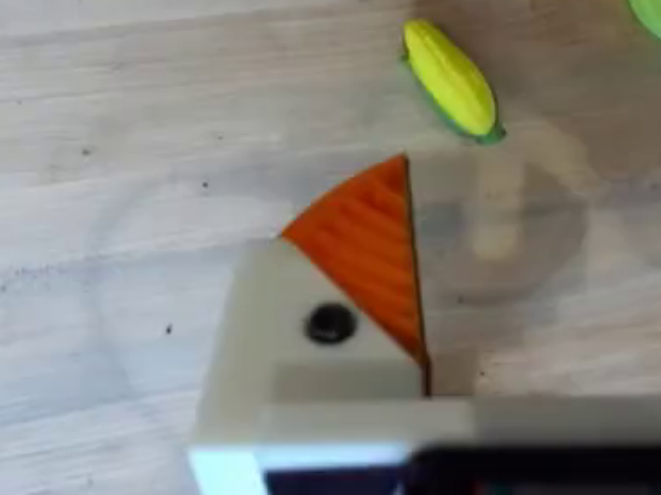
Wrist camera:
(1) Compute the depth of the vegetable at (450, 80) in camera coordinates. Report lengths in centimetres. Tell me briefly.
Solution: The depth of the vegetable at (450, 80) is 39.8 cm.
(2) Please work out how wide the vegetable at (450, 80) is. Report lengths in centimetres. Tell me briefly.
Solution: The real width of the vegetable at (450, 80) is roughly 3.5 cm.
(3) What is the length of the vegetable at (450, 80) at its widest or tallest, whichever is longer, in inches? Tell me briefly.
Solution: Measured end to end, the vegetable at (450, 80) is approximately 3.7 in.
